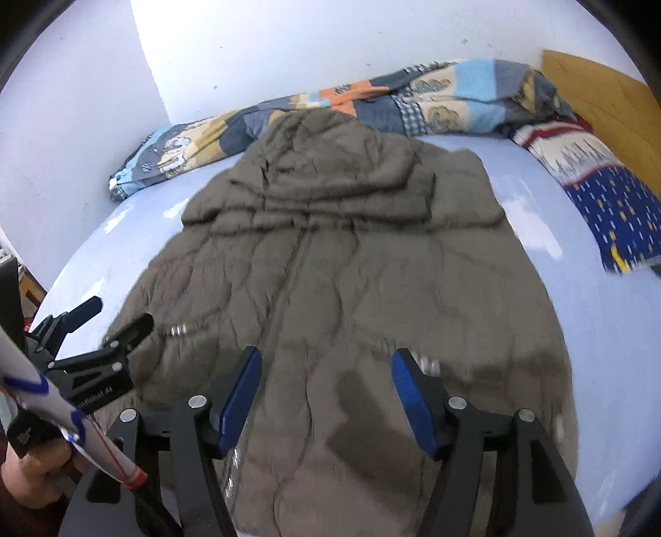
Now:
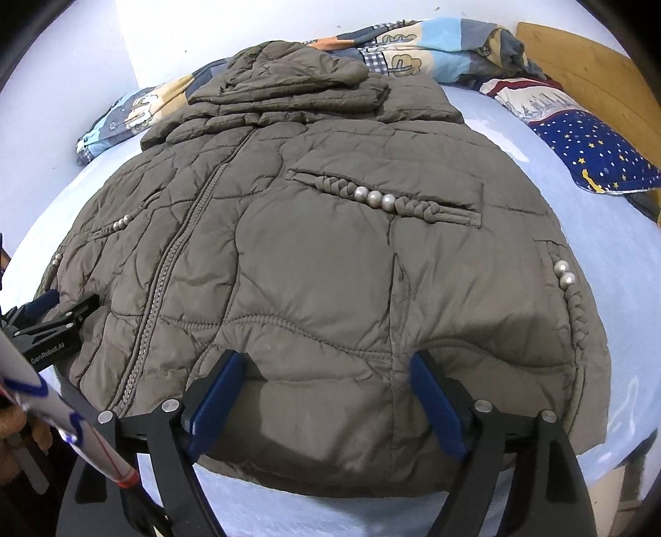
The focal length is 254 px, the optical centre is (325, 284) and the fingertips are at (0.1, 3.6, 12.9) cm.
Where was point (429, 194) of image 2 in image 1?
[470, 362]
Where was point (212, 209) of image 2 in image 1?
[283, 363]
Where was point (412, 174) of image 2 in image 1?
[458, 338]
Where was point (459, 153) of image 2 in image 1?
[499, 293]
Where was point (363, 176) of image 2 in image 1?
[416, 342]
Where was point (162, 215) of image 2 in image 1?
[229, 348]
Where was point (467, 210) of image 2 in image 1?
[499, 378]
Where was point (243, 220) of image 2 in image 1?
[314, 386]
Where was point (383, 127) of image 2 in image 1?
[433, 251]
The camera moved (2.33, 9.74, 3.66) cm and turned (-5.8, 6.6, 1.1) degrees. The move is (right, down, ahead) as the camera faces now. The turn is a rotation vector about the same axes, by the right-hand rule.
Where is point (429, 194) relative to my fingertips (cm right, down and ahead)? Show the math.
In image 1: (470, 362)
Lens distortion: too large to triangulate
Estimated depth ~ 14.3 cm
Right of the camera ~ 6.5 cm
Down from the camera ~ -5.7 cm
Offset = (right, down, depth) - fingertips = (6.5, -5.7, 14.3) - (0.1, 3.6, 12.9) = (6.4, -9.3, 1.4) cm
If I closed now, would that point be between the fingertips? no
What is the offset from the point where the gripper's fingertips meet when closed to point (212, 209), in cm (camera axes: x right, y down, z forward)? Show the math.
In image 1: (283, 363)
Lens distortion: too large to triangulate
Estimated depth ~ 16.1 cm
Right of the camera ~ -8.0 cm
Down from the camera ~ -5.3 cm
Offset = (right, down, depth) - fingertips = (-8.0, -5.3, 16.1) - (0.1, 3.6, 12.9) = (-8.1, -8.9, 3.2) cm
If I closed now, would that point be between the fingertips? no
